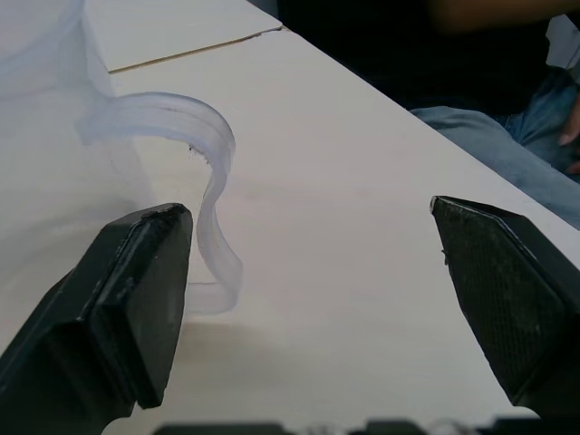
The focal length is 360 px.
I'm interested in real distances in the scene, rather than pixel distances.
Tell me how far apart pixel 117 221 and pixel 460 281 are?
0.081 meters

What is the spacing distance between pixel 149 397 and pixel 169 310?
1.7cm

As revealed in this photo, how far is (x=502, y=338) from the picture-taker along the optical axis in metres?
0.070

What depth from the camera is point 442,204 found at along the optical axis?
0.098 m

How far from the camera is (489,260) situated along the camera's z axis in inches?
2.89

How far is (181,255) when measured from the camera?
0.087 m

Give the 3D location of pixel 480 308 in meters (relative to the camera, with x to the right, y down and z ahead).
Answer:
(0.041, 0.020, 0.077)

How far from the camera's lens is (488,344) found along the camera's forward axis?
0.074 m

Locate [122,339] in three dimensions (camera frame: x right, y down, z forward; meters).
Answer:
(-0.029, 0.021, 0.060)

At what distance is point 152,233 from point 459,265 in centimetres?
7.2

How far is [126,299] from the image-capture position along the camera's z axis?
59 mm

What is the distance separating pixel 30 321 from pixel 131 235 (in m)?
0.022

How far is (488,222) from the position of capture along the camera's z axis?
75mm

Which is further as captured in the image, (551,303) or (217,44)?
(217,44)

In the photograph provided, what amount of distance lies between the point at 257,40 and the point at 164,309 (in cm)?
30.0

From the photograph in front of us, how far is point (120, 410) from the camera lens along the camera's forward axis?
0.214 feet

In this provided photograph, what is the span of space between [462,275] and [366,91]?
0.688 ft

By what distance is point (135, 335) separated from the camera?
0.061 metres

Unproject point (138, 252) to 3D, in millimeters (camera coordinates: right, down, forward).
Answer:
(-29, 7, 66)

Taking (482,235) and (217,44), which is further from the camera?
(217,44)
